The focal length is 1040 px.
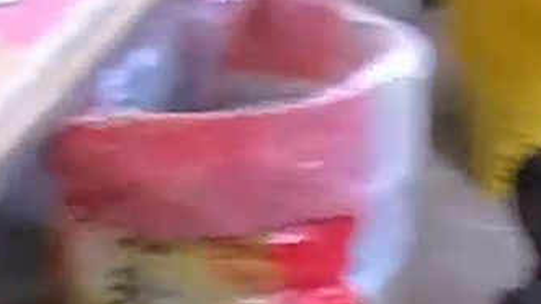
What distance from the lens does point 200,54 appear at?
3.054 ft

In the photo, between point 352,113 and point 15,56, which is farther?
point 352,113

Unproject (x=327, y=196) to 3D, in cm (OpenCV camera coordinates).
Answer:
(4.3, 3.4, 78.2)

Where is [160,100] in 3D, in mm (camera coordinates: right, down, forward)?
(-97, -45, 923)

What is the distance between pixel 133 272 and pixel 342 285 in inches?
6.66

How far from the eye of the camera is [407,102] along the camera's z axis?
0.798 metres

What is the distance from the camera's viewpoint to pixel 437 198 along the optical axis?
3.869 feet

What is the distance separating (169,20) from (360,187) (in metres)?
0.230

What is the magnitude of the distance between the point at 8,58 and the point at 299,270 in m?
0.284

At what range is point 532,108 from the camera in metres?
1.106

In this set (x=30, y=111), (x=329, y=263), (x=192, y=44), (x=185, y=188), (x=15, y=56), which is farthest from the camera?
(x=192, y=44)

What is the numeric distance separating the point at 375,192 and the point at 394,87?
0.088 m

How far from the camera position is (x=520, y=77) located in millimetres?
1101

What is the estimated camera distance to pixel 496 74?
111.4 cm

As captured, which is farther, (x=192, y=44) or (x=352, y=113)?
(x=192, y=44)

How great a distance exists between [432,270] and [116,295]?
0.425 meters

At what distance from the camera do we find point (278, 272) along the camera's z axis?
31.67 inches

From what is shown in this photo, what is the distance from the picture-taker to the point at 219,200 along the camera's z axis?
2.469 ft

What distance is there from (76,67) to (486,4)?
58.6cm

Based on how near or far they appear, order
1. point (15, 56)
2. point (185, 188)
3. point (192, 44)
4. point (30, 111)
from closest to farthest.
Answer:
point (30, 111)
point (15, 56)
point (185, 188)
point (192, 44)

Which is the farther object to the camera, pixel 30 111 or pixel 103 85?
pixel 103 85

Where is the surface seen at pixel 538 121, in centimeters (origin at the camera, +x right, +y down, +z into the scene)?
(27.8, -3.1, 110.5)

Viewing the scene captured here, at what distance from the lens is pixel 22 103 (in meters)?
0.587
